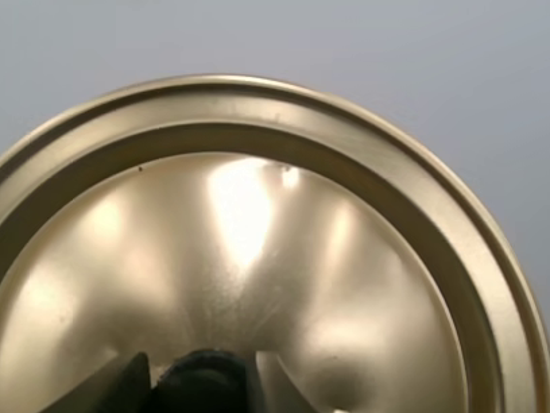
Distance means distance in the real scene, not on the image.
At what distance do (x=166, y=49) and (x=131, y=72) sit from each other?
30mm

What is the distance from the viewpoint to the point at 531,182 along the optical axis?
375 mm

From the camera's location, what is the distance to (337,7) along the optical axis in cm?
37.8

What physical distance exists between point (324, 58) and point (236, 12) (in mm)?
70

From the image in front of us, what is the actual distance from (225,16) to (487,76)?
0.616ft

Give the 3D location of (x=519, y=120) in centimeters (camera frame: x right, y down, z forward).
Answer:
(17.1, -5.9, 37.6)

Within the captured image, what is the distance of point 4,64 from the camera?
0.375 meters

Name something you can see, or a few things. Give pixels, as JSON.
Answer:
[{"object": "lid", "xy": [355, 258]}]

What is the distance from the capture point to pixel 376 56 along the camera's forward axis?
37.6 centimetres

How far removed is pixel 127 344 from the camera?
0.158 metres

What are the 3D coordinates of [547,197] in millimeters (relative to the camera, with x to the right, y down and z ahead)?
(191, -6, 375)

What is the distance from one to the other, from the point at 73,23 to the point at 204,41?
9.5 cm

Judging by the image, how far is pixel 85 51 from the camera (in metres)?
0.375

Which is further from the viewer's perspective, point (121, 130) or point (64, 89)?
point (64, 89)

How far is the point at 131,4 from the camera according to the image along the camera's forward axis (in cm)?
37.8

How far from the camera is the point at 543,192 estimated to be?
0.375 metres

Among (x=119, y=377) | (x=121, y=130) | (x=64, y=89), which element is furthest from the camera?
(x=64, y=89)
